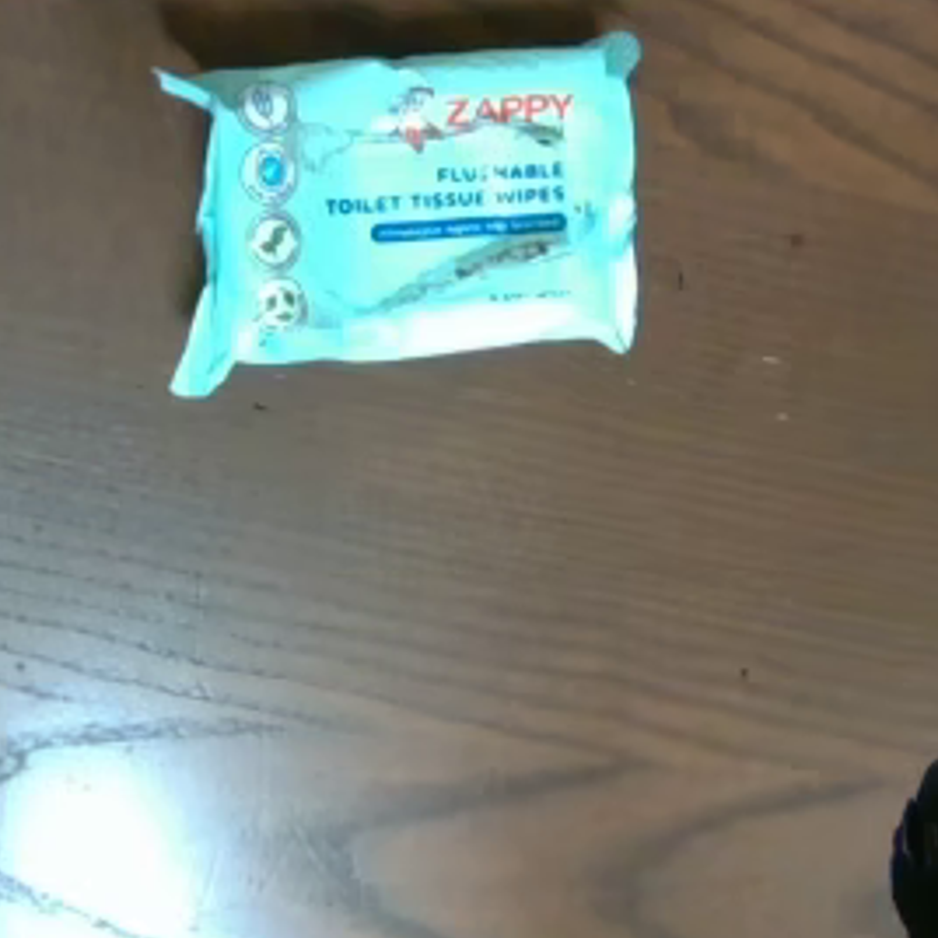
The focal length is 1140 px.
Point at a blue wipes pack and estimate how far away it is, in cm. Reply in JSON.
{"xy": [418, 222], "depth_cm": 27.5}
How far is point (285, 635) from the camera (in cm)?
32.0
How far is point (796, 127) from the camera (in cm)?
32.6
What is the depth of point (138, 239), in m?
0.292
